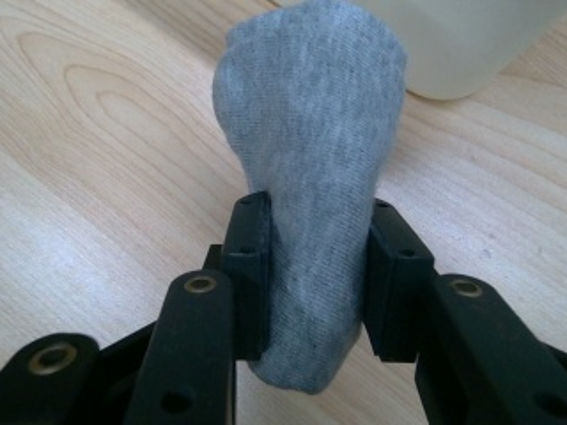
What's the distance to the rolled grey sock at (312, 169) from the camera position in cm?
8.3
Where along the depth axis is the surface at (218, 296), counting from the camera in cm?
6.8
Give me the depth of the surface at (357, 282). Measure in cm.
8.8
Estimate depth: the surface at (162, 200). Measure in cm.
16.3
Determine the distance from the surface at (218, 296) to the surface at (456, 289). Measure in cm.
4.4
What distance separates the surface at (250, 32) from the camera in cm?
8.5
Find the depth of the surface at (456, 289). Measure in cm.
7.1
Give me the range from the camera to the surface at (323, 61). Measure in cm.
8.0
